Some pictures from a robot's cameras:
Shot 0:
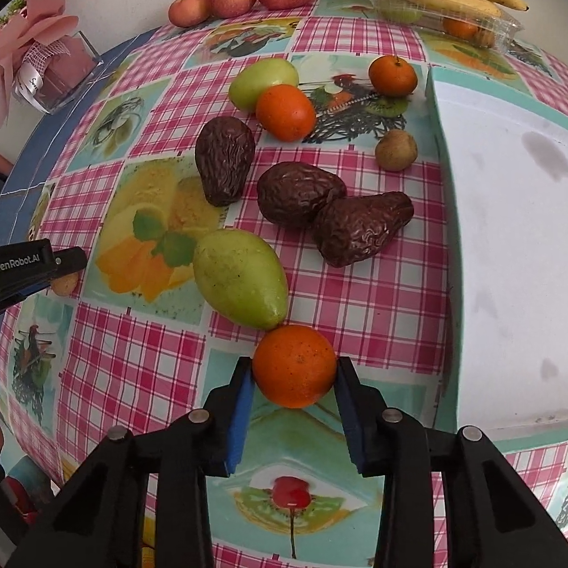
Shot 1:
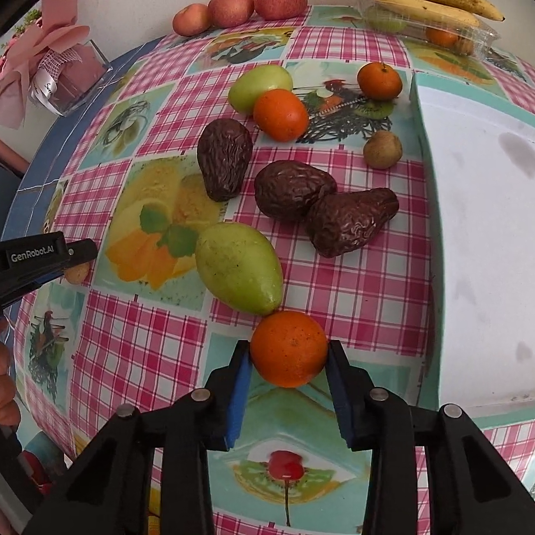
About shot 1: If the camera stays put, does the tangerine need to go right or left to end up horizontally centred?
left
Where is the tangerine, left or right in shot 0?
right
